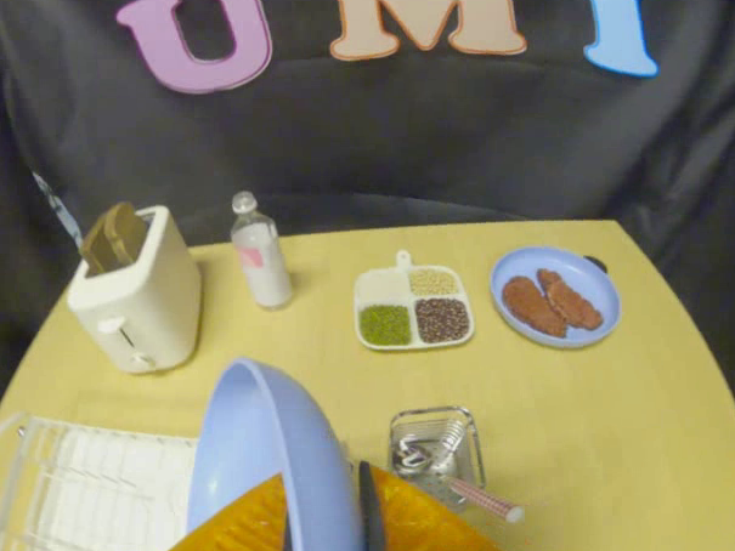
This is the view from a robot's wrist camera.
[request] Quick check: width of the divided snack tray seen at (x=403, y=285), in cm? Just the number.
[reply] 16.7
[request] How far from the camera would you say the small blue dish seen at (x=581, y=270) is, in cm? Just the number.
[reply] 55.9
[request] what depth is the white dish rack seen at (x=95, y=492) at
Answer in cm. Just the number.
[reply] 39.7
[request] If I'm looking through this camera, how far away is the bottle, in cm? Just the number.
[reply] 51.9
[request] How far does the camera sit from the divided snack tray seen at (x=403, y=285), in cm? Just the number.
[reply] 59.6
